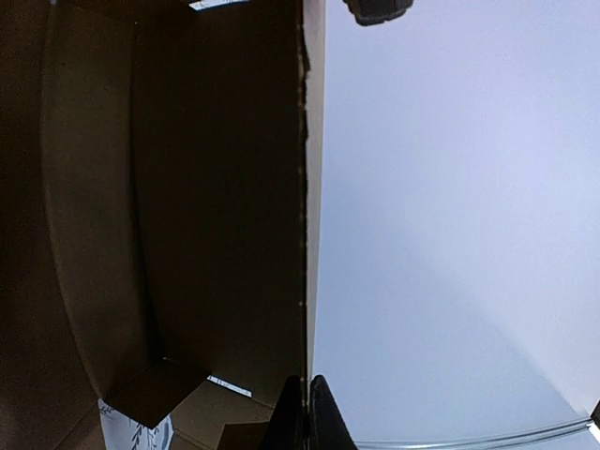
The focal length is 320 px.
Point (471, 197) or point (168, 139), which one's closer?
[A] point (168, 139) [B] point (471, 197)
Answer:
A
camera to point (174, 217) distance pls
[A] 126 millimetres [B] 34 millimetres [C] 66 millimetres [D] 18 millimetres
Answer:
A
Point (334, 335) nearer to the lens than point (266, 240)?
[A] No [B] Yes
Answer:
A
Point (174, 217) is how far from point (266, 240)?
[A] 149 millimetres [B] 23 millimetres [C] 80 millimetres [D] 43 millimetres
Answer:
D
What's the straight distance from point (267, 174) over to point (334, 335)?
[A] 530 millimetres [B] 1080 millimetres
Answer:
A
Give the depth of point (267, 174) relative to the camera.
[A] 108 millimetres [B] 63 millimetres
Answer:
A
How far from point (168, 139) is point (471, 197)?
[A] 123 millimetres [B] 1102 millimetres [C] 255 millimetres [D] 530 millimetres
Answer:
D
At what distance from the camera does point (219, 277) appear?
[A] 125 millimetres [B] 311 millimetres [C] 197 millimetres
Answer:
A
